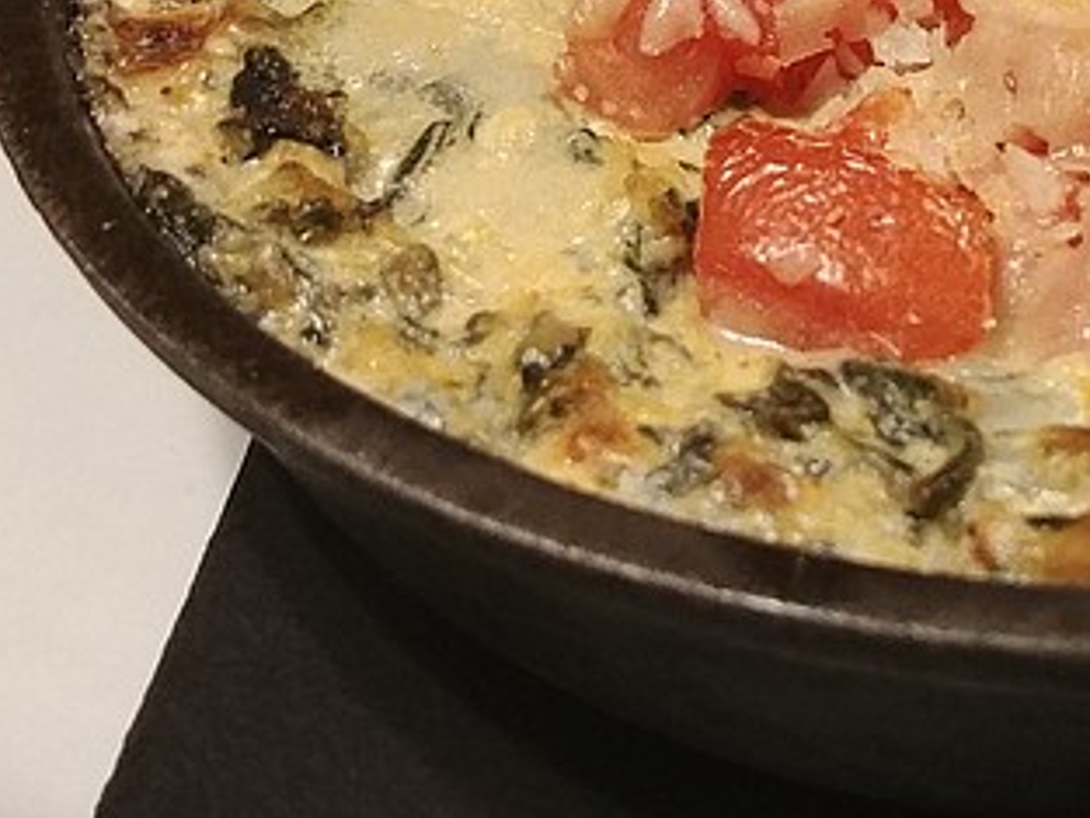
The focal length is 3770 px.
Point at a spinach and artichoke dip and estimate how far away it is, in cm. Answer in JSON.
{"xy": [1060, 36], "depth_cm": 27.3}
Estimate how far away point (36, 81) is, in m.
0.27
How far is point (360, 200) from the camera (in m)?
0.27
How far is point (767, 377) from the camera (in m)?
0.26
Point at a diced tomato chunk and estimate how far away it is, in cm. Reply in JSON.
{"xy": [841, 245], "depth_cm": 25.8}
